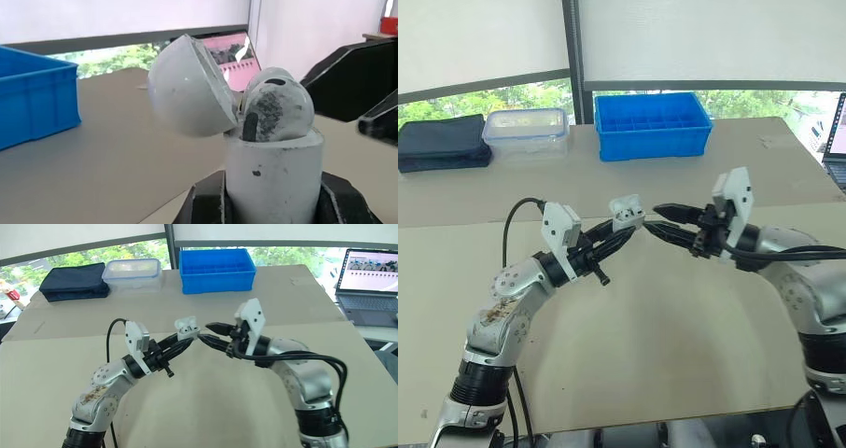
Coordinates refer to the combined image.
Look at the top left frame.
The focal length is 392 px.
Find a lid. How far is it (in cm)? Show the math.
Position in the image: (187, 99)
Opposite edges: (162, 50), (214, 135)
Apparent size = sqrt((214 - 162)^2 + (135 - 50)^2) = 100 px
Actual size: about 1.9 cm
Distance from the camera = focal length * actual size / apparent size = 392 * 1.9 / 100 = 7.4 cm
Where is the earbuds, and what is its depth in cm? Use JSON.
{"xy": [277, 108], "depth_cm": 7.5}
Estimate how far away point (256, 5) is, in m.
1.467
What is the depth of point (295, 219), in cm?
7.6
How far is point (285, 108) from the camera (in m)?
0.075
